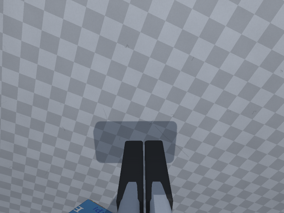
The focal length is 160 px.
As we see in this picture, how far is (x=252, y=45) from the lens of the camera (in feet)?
0.361

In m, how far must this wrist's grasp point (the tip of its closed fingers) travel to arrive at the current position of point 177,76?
0.062

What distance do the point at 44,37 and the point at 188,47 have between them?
0.100m

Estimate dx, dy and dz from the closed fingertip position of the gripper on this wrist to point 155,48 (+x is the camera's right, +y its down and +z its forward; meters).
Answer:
(0.008, -0.066, 0.019)

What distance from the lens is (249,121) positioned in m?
0.136

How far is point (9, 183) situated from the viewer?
18.2 cm

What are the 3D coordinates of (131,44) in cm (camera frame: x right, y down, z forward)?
(-0.7, -4.3, 11.2)

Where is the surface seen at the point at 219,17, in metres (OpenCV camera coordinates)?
(0.050, -0.057, 0.103)

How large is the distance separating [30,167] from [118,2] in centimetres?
17.8

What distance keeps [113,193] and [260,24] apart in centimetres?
20.3

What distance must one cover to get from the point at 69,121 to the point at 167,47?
0.103 m

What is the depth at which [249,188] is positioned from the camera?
17.3 cm

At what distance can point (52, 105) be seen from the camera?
0.445 ft

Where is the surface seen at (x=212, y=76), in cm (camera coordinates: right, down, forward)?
(5.3, -2.3, 12.0)

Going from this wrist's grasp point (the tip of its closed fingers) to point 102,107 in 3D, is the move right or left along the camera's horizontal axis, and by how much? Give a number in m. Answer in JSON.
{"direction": "left", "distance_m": 0.034}

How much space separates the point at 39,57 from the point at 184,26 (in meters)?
0.106

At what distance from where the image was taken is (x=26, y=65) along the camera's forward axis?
0.397ft

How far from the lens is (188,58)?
0.115m

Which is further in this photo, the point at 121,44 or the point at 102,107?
the point at 102,107

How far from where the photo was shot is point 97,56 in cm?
11.7

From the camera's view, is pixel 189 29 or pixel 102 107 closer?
pixel 189 29

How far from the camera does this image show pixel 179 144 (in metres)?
0.150

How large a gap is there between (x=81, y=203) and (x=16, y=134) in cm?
10.9
